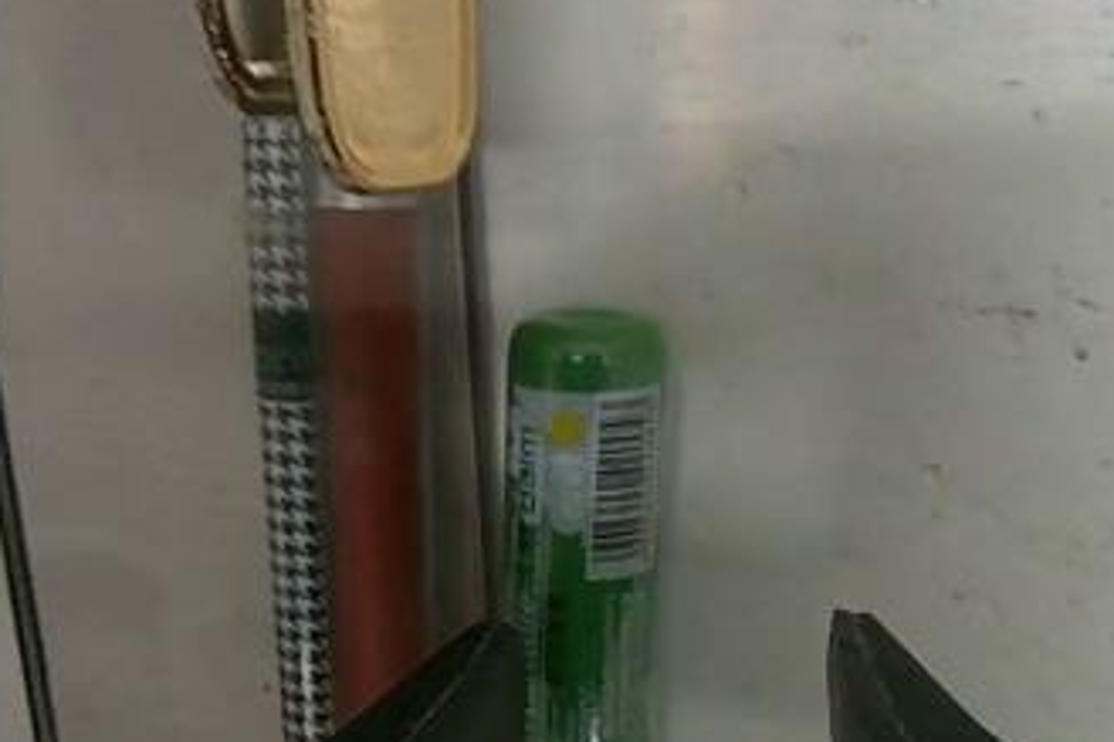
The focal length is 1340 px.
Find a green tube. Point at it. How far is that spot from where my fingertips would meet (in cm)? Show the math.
Where the fingertips would meet: at (674, 647), depth ~ 14.9 cm
Green tube: at (584, 513), depth ~ 15.0 cm
Ahead = object depth - fingertip depth = 15.0 - 14.9 = 0.1 cm
Right of the fingertips ~ -1.0 cm
Down from the fingertips ~ -1.5 cm
Straight-line distance = sqrt(ahead**2 + right**2 + down**2) = sqrt(0.1**2 + (-1.0)**2 + (-1.5)**2) = 1.8 cm
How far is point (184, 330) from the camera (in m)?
0.18
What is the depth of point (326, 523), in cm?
16.6
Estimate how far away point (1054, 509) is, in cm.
15.0
